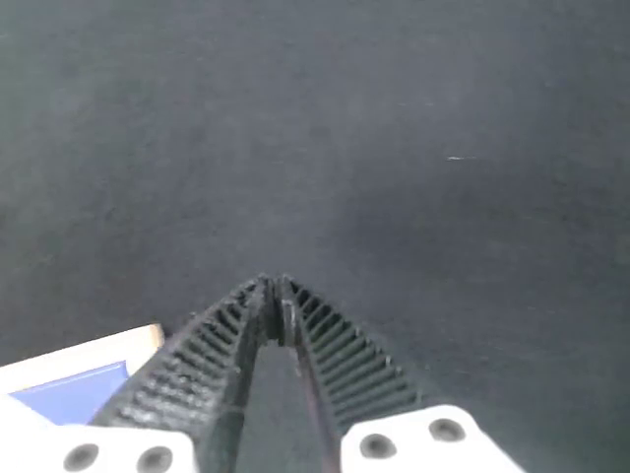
The image puts pixel [523, 81] at a depth of 155 millimeters.
The distance between the camera and pixel [538, 155] comes out to 154 millimeters.
The distance of pixel [523, 81] from pixel [97, 45] is about 157 millimeters.
From the lens, pixel [502, 329] is about 155 millimeters away.
Going straight from pixel [538, 155] to pixel [368, 270] covers 70 millimeters.
